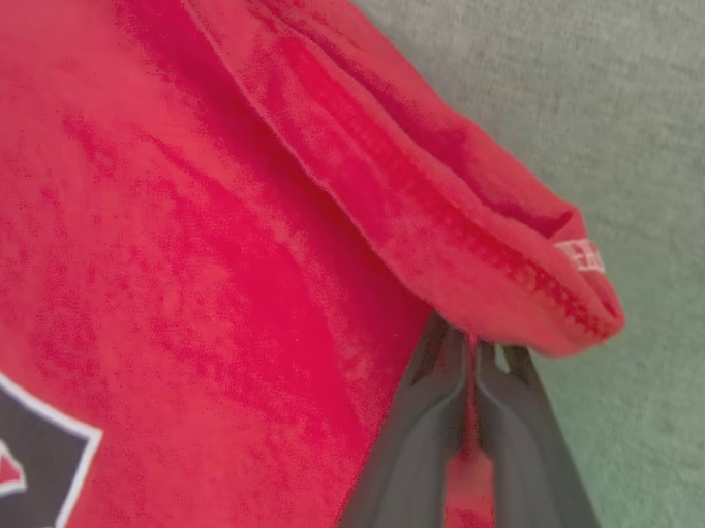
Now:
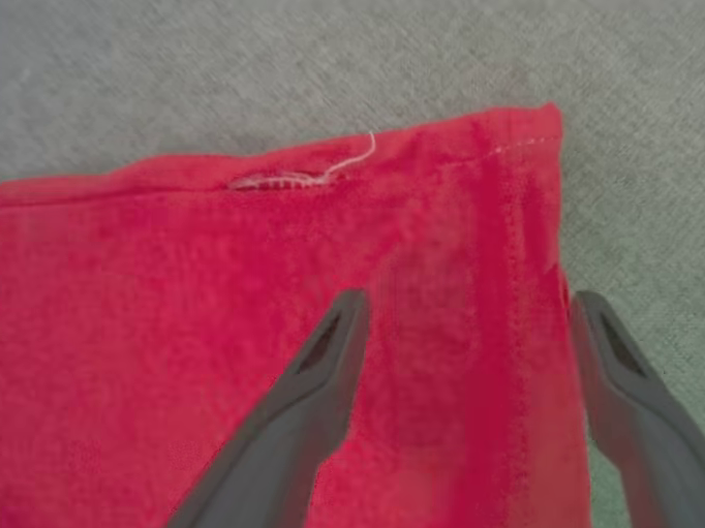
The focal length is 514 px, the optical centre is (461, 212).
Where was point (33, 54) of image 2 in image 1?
out of view
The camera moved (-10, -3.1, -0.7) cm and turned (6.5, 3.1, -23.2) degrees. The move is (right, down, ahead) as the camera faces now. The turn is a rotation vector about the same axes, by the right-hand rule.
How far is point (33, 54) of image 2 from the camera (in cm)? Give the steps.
Same point in image 1: out of view, so can't triangulate
Estimated depth ~ 14.2 cm
